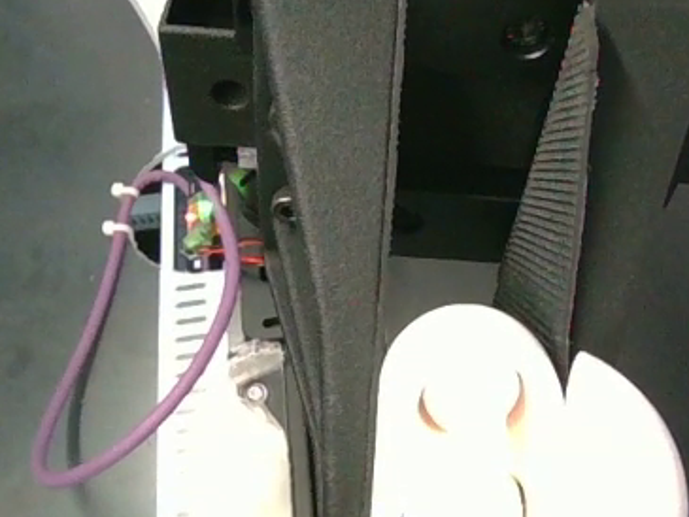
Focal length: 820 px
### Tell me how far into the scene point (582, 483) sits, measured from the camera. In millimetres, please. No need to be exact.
102

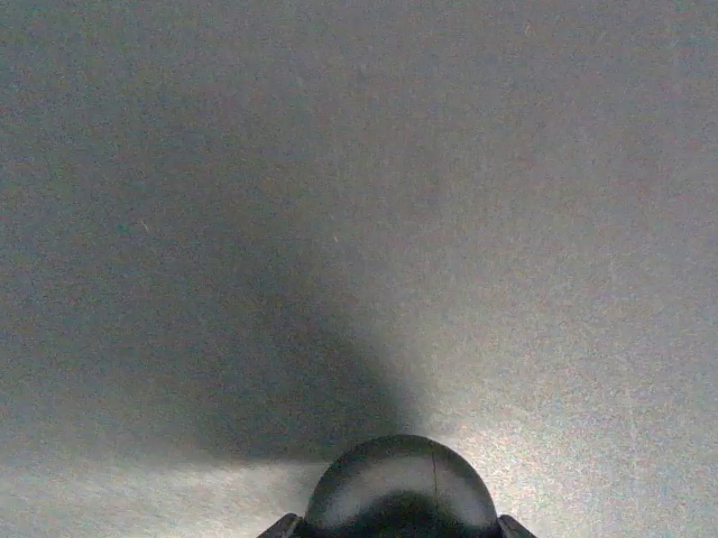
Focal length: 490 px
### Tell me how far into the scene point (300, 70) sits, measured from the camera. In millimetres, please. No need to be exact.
128

